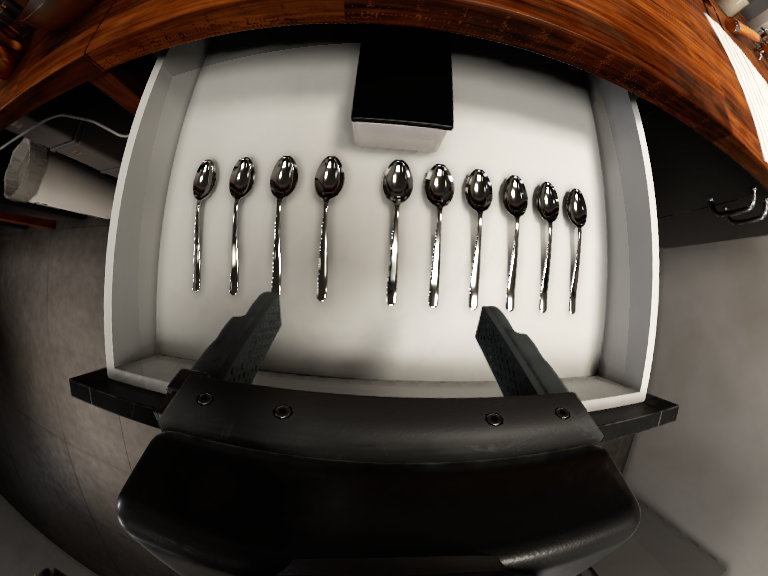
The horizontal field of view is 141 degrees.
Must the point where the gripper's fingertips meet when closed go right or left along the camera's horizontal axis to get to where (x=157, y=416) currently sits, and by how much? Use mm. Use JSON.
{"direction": "left", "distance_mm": 64}

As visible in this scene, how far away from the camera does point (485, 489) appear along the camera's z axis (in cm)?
4.9

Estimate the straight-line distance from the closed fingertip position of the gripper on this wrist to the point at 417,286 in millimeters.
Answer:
136

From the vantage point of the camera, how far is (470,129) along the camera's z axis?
296mm

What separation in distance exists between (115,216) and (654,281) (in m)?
0.518

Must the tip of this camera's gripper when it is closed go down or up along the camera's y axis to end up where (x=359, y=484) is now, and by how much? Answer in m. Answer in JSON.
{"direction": "down", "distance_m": 0.021}

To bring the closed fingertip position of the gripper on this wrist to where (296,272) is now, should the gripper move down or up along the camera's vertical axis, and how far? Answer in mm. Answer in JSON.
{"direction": "up", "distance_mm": 30}

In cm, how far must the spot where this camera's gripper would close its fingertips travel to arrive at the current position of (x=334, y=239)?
14.8

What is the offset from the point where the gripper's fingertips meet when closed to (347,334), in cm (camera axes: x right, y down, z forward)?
(-3.3, 2.9, 12.8)

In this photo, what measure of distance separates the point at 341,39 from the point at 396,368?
0.380m

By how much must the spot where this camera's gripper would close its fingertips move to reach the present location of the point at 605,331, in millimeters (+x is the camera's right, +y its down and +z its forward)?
(261, 36, 138)

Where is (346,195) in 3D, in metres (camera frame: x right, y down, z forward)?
(-0.036, -0.089, 0.291)

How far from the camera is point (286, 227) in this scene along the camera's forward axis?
0.288 metres

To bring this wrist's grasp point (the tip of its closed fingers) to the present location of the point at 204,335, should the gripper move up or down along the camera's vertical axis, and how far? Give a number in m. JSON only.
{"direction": "down", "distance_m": 0.034}

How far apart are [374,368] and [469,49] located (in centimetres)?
38.7

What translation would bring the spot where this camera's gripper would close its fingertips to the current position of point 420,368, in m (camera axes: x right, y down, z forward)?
(0.037, 0.063, 0.131)

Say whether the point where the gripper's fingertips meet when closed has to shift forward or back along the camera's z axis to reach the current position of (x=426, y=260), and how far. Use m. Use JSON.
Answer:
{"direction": "forward", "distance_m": 0.131}

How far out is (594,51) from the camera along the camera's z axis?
0.161 metres

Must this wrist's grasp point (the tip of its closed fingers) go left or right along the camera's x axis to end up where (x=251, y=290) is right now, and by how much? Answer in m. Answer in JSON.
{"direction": "left", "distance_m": 0.127}

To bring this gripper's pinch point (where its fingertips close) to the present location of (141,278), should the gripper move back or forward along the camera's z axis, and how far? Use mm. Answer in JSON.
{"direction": "forward", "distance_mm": 89}
